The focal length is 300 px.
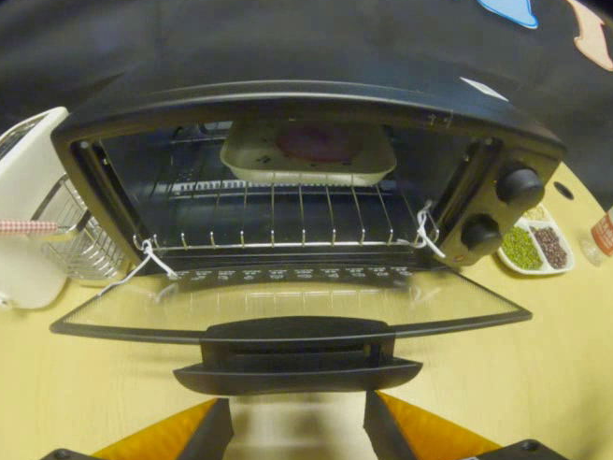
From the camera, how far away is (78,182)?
0.156 meters

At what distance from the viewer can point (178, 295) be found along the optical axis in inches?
9.83

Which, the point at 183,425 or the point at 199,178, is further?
the point at 199,178

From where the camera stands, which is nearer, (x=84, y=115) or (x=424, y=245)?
(x=84, y=115)

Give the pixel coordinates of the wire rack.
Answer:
[270, 216]

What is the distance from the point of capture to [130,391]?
18.4 cm

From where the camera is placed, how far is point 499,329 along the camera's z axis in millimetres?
242

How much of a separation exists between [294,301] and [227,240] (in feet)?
0.285

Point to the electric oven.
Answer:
[306, 112]

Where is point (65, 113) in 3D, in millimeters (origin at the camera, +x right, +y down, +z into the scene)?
(-281, -176, 246)

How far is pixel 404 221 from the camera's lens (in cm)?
27.9

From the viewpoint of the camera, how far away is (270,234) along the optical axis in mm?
268

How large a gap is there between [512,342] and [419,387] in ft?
0.399

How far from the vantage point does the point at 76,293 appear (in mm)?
253

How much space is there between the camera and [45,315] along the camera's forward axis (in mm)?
228

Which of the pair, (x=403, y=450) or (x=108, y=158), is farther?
(x=108, y=158)

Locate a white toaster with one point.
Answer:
[3, 207]

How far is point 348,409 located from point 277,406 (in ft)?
0.182

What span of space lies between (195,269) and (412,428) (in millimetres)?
235

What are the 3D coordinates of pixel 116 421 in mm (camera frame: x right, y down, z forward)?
(-159, 175, 161)
